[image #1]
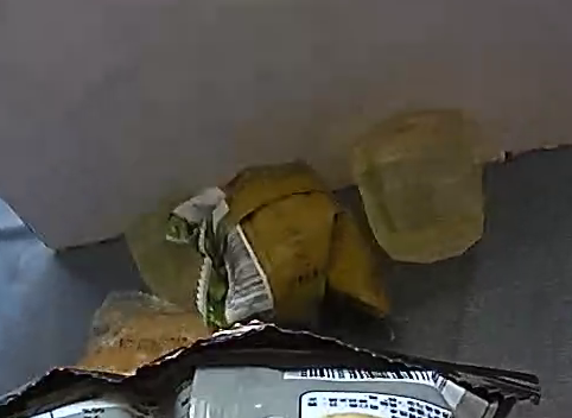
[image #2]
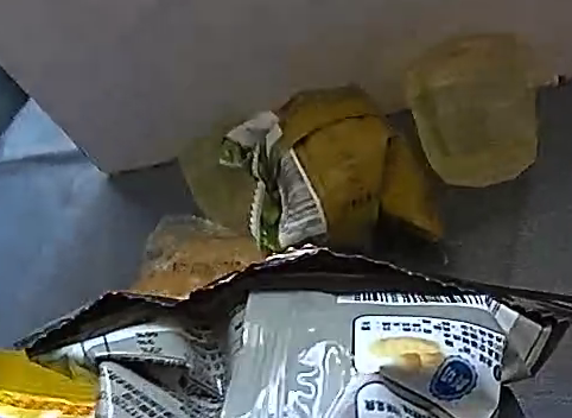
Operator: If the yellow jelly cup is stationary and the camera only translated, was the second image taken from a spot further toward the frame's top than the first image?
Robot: no
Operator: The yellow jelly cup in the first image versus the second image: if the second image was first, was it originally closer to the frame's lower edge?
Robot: no
